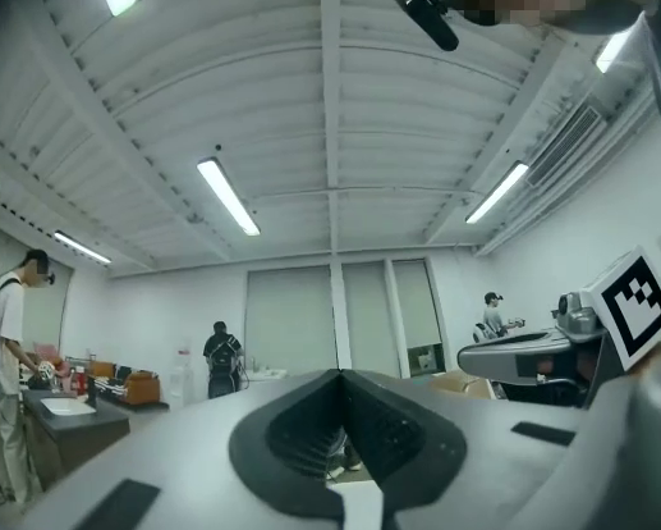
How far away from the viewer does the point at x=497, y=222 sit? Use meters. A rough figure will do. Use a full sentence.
The point at x=497, y=222 has a depth from the camera of 3.0 m.
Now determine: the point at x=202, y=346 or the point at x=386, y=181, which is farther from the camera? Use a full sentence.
Seen from the camera, of the point at x=202, y=346 and the point at x=386, y=181 the further one is the point at x=202, y=346.
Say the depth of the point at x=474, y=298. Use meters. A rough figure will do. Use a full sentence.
The camera sees the point at x=474, y=298 at a depth of 3.2 m.
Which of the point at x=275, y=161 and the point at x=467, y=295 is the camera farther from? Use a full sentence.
Measured from the camera, the farther of the point at x=275, y=161 and the point at x=467, y=295 is the point at x=467, y=295.
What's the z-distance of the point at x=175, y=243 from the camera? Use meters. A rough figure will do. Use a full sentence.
The point at x=175, y=243 has a depth from the camera of 3.1 m.
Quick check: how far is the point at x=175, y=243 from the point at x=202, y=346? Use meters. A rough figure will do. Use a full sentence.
A string stretched from the point at x=175, y=243 to the point at x=202, y=346 would measure 1.9 m.
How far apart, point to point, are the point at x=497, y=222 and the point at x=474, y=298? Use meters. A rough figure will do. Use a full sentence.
From the point at x=497, y=222 to the point at x=474, y=298 it is 1.6 m.
